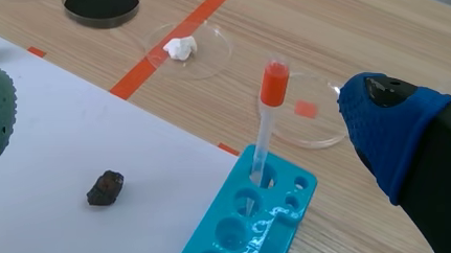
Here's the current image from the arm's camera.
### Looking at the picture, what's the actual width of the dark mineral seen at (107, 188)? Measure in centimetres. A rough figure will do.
2 centimetres

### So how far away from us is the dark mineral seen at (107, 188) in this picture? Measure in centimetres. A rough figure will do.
29 centimetres

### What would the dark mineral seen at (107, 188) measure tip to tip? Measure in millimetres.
29 millimetres

